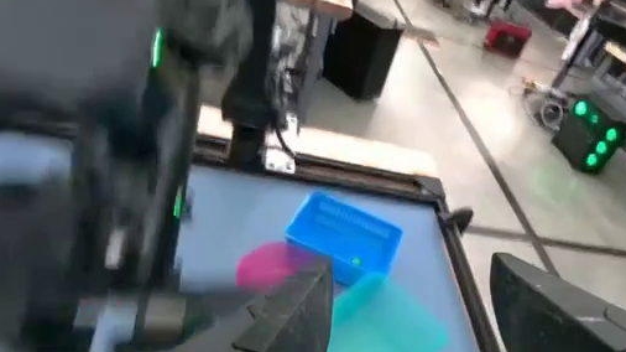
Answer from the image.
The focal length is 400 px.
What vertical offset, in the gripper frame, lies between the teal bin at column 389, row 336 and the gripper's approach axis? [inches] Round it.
Down: 11 inches.
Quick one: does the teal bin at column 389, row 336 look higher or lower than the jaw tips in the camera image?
Lower.
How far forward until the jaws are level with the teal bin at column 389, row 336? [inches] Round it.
14 inches.
